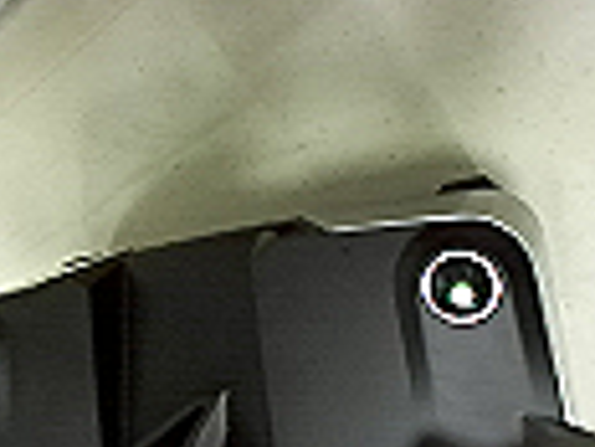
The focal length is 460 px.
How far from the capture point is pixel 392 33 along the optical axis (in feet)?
2.070

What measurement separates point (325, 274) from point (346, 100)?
1.156ft

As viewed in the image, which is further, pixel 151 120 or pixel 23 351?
pixel 151 120

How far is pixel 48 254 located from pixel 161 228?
10.25 inches

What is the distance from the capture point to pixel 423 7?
0.615 meters

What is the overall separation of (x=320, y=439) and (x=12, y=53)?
894 mm

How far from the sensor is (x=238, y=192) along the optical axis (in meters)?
0.725

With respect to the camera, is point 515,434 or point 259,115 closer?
point 515,434

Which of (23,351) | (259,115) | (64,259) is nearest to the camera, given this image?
(23,351)

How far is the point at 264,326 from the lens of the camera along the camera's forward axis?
0.402 metres

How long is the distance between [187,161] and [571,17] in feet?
1.867

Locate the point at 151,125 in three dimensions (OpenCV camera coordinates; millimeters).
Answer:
(-243, -163, 774)

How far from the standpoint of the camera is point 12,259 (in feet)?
2.979

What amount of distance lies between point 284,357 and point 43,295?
0.289 m

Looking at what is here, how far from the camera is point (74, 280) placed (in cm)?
49.8

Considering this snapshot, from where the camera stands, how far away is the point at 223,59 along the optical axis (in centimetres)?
72.0

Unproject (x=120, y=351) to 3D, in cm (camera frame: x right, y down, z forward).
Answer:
(-19.2, 13.9, 50.5)

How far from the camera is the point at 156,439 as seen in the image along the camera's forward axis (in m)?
0.120

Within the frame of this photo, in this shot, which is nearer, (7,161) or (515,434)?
(515,434)

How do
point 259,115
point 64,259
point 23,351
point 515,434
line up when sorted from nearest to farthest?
point 515,434, point 23,351, point 259,115, point 64,259

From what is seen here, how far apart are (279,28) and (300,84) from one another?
91 mm

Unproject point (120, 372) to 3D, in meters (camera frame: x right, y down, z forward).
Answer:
(-0.189, 0.160, 0.499)

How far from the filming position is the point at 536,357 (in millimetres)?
327
